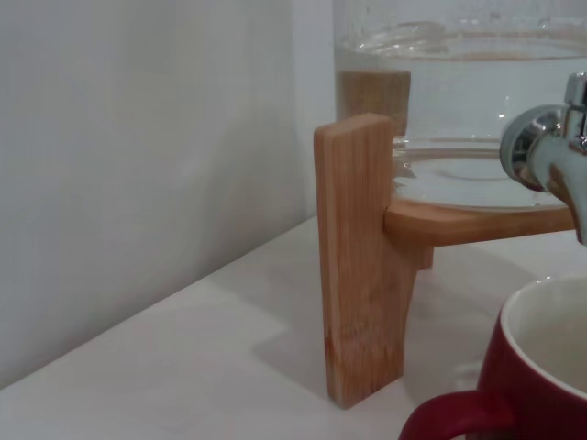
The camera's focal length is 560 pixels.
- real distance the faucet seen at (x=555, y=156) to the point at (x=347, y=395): 0.147 metres
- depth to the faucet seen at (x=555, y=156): 0.199 metres
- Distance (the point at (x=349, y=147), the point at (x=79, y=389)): 0.198 metres
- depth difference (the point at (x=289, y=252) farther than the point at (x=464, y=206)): 0.187 metres
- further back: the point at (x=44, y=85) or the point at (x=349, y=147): the point at (x=44, y=85)
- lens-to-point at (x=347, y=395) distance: 0.274 metres
